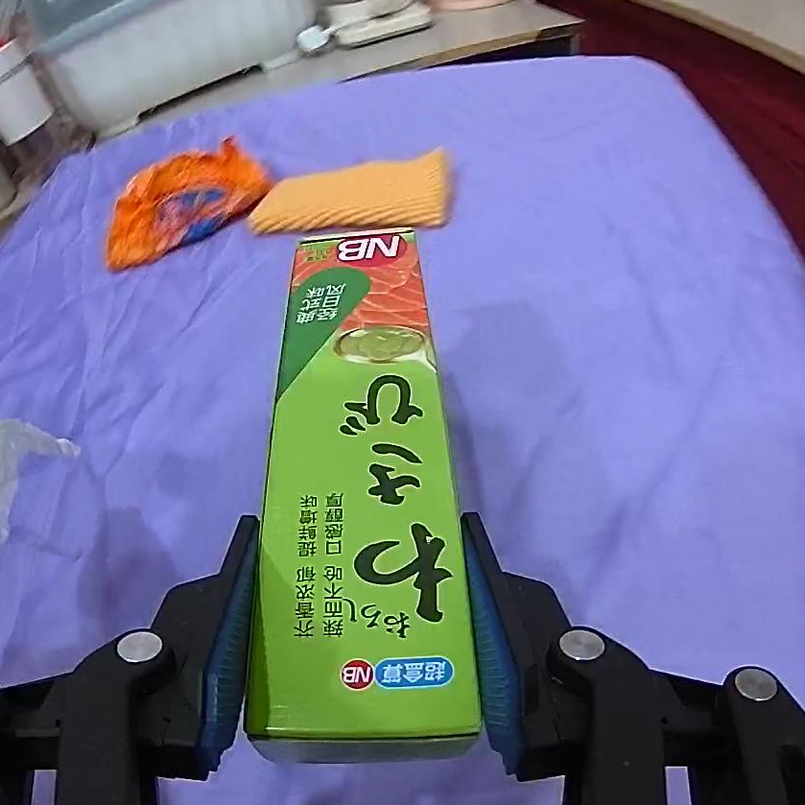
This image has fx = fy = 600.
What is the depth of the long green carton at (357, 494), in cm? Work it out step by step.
True size ≈ 3.9 cm
Endpoints: (263, 502), (457, 486)
Size in the image = √((457 - 263)² + (502 - 486)²) = 195 px
Depth = focal length · true size / size in the image = 600 · 3.9 / 195 = 12.0 cm
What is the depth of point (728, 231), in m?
0.30
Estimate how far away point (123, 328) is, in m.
0.36
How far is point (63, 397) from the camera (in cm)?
33.5
